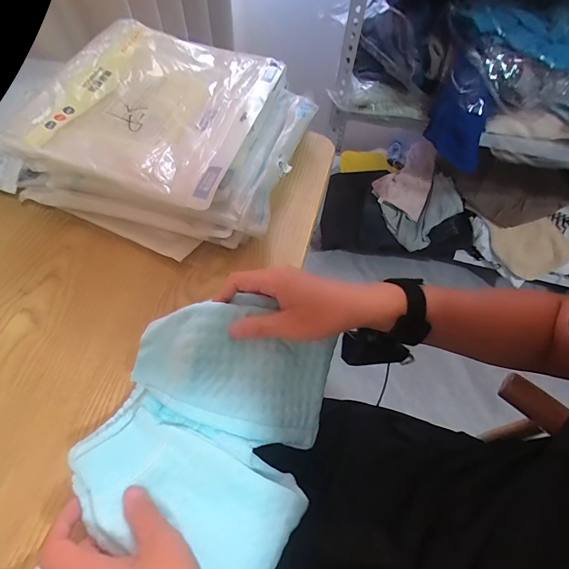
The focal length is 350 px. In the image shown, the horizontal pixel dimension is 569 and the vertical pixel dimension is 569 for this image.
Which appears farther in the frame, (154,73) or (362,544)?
(154,73)

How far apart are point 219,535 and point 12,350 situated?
27.7 centimetres

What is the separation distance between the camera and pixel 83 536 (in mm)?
266

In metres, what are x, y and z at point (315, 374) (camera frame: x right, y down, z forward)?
(0.032, 0.094, 0.368)

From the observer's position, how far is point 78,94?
17.77 inches

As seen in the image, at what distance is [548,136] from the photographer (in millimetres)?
782

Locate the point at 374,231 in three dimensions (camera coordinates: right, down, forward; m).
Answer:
(0.288, -0.168, 1.120)

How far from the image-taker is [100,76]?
0.467m

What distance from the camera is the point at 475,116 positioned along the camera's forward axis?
74.6 cm

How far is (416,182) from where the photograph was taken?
113.5 cm

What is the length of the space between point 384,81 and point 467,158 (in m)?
0.285

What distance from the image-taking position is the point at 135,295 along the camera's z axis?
15.80 inches

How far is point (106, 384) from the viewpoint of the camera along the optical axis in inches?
14.10

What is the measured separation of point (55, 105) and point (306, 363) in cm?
43.8

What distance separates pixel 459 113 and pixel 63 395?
2.787 ft

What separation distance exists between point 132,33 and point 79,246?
0.328 metres

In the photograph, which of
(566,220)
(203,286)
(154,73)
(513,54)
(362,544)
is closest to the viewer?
(362,544)

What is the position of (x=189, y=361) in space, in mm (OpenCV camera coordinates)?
(-84, 68, 313)

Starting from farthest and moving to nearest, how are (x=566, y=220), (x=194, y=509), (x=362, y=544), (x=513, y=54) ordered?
(x=566, y=220), (x=513, y=54), (x=362, y=544), (x=194, y=509)

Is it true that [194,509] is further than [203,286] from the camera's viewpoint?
No

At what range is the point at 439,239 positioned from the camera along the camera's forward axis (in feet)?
3.704

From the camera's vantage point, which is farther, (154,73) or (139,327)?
(154,73)

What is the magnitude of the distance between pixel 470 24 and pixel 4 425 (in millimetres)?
912
